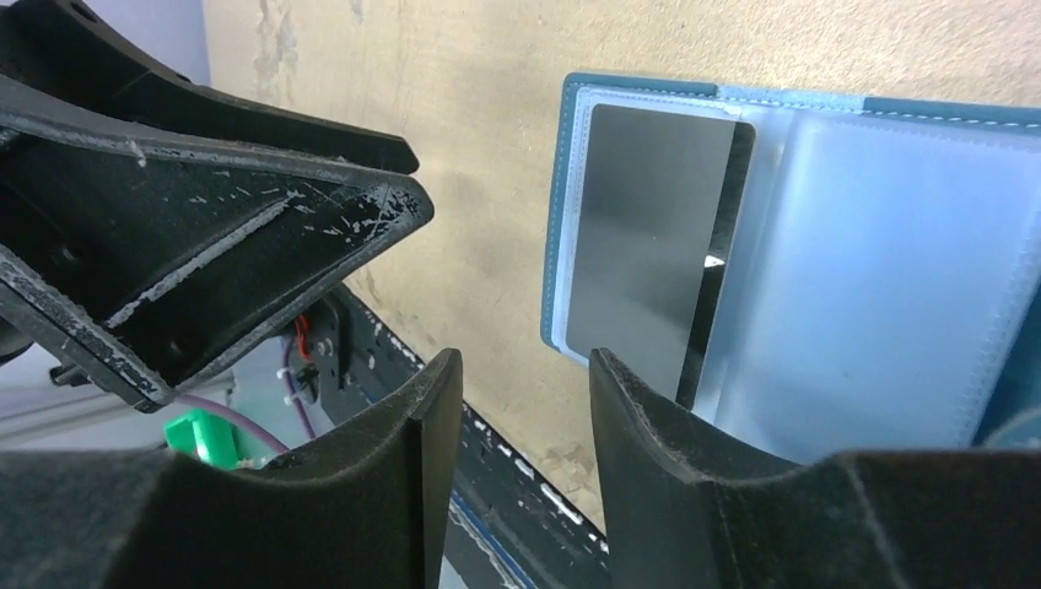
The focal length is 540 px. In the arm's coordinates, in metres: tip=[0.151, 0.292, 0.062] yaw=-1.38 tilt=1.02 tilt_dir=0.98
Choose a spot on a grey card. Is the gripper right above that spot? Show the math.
Grey card: at (659, 152)
Going straight down, the gripper lands at: (628, 327)
Gap right in the image ≈ 0.012 m
Gap up in the image ≈ 0.056 m
Image right, in the arm's axes = (cos(yaw), sin(yaw)) = (cos(-1.38), sin(-1.38)) = (0.190, -0.982)
Image up, in the arm's axes = (-sin(yaw), cos(yaw)) = (0.982, 0.190)
Move = gap right * image right + gap up * image up = 0.012 * (0.190, -0.982) + 0.056 * (0.982, 0.190) = (0.057, -0.001) m
Target = tip + move = (0.151, 0.292) + (0.057, -0.001) = (0.208, 0.291) m
Length of the move = sqrt(0.057^2 + (-0.001)^2) = 0.057 m
Lined up (within 0.02 m)? 0.057 >= 0.02, so no
